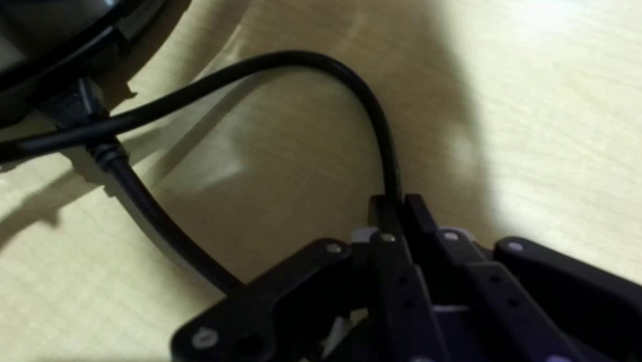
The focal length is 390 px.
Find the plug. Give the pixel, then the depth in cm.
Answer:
(79,103), 16.0 cm

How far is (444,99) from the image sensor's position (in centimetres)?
19.8

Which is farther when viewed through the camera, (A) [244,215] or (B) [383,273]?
(A) [244,215]

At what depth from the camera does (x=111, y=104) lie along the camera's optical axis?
195 mm

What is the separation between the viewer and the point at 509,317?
8.4 cm

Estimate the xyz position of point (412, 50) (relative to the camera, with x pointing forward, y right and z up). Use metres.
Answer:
(0.209, 0.049, 0.070)

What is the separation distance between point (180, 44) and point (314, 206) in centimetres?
11.3

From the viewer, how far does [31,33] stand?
0.467 feet

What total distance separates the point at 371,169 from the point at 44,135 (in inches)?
5.25

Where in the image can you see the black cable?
(301, 58)

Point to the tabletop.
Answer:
(572,131)

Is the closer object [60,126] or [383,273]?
[383,273]

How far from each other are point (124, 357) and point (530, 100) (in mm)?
220

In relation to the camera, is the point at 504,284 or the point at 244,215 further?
the point at 244,215

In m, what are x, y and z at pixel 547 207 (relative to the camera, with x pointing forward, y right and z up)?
(0.178, 0.105, -0.012)

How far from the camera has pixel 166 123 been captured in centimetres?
19.1

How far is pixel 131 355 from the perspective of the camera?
156 millimetres

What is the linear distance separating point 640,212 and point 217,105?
0.21 meters

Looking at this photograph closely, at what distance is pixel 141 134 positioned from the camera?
188 millimetres

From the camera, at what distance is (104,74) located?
200 mm
